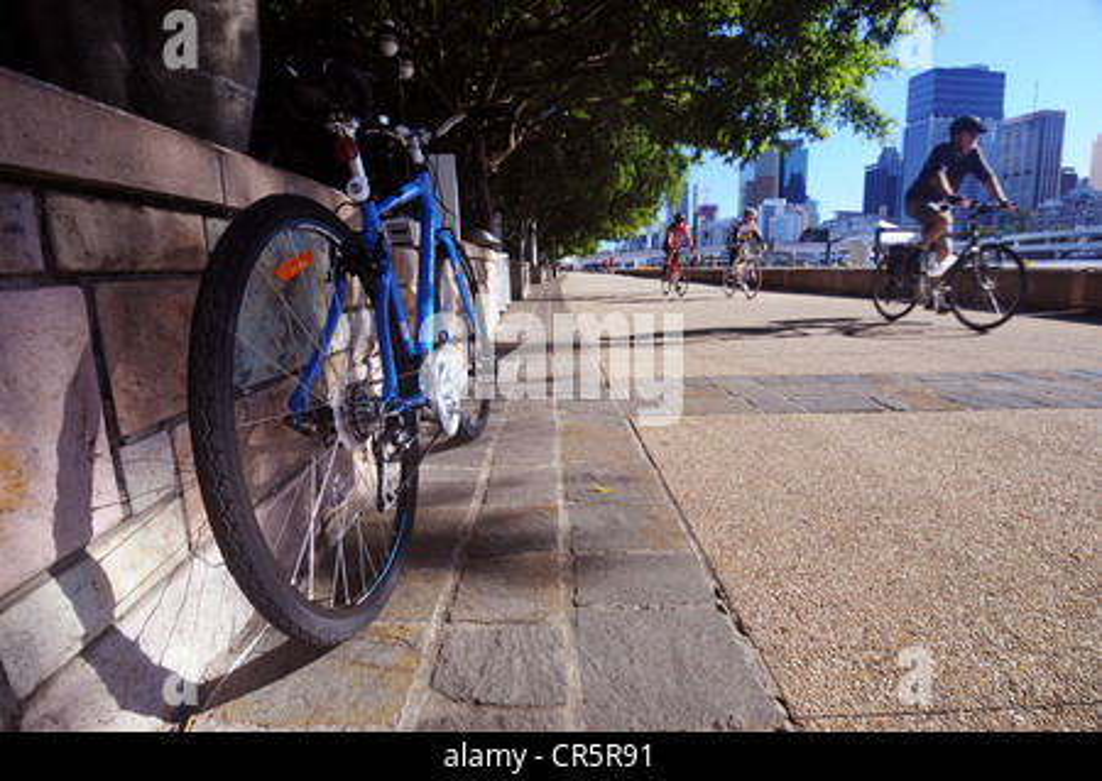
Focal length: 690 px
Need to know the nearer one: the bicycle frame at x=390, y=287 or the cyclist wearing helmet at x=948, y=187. the bicycle frame
